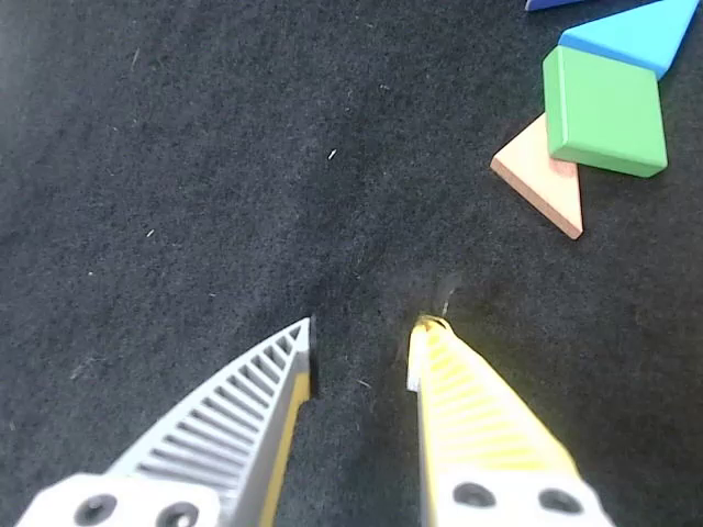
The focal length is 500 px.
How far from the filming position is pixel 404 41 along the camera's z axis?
6.82 inches

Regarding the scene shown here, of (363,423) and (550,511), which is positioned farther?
(363,423)

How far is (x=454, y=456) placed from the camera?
9.2 cm

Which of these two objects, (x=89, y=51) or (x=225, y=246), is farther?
(x=89, y=51)

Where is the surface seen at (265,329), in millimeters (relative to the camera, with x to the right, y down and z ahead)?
(-23, 23, 154)

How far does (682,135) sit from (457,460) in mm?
128

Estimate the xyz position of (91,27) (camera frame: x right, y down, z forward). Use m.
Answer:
(-0.095, -0.087, 0.191)

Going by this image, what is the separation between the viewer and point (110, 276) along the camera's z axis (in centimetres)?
16.5

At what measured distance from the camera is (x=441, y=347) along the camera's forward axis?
0.404 feet

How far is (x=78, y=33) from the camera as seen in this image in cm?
19.1

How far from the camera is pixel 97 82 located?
0.604 feet

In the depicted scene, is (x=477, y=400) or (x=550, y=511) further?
(x=477, y=400)

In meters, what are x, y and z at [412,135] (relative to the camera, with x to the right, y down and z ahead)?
(0.024, -0.040, 0.164)

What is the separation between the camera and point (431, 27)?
0.173 m

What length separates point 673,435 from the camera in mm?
133

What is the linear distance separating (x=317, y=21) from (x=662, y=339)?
150 millimetres

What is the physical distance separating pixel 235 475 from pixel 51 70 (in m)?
0.176

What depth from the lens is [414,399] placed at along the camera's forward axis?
0.471 feet

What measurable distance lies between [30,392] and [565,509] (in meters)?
0.155

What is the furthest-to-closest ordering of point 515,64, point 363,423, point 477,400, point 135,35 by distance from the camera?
point 135,35, point 515,64, point 363,423, point 477,400

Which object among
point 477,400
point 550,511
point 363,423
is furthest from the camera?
point 363,423

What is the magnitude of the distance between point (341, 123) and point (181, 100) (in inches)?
2.29

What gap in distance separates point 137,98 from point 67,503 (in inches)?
5.79
